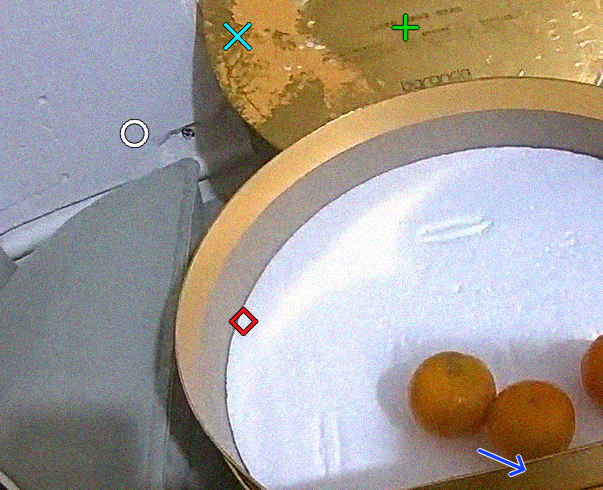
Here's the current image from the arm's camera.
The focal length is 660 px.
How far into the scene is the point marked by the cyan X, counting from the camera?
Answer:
Maybe 591mm.
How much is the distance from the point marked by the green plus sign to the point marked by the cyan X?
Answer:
Somewhere around 150mm.
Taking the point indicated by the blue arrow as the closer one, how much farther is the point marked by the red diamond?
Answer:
221mm farther.
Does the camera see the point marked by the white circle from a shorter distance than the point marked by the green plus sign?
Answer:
no
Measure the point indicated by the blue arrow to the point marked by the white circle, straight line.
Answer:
558mm
